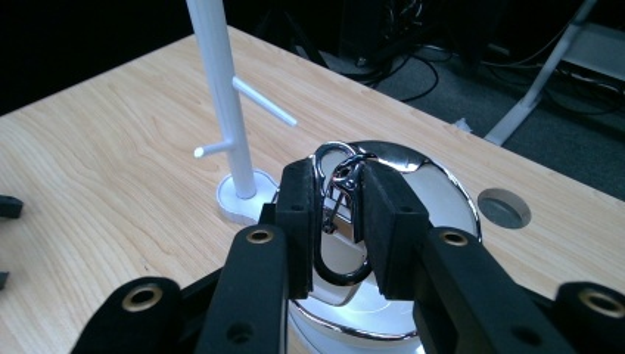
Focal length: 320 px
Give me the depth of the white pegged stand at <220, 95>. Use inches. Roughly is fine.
9 inches
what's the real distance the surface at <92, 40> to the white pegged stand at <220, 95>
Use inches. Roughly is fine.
29 inches
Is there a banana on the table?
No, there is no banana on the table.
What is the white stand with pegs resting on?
The white stand is resting on a light wooden table.
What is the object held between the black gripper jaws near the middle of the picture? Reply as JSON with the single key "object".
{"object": "metal carabiner"}
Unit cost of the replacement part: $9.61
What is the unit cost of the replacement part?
$9.61
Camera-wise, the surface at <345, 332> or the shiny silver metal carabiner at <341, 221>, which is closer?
the shiny silver metal carabiner at <341, 221>
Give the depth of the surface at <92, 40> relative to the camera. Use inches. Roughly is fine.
30 inches
